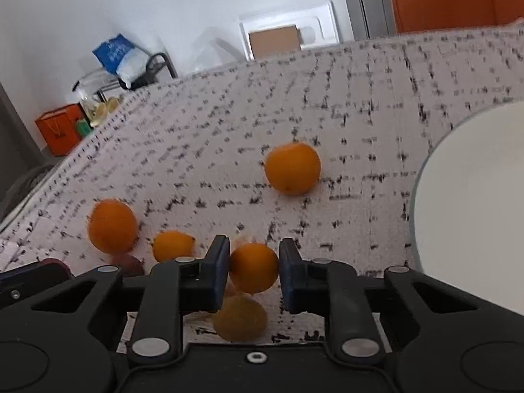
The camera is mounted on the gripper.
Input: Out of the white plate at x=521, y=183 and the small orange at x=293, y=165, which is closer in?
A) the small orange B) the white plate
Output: B
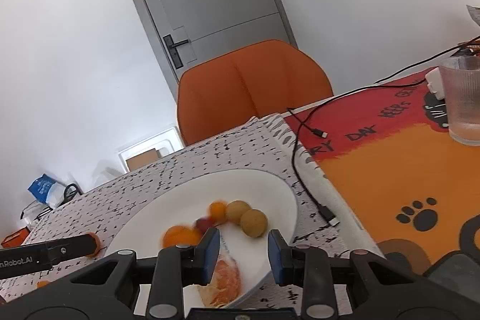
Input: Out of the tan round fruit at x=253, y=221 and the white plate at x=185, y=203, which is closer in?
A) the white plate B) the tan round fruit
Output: B
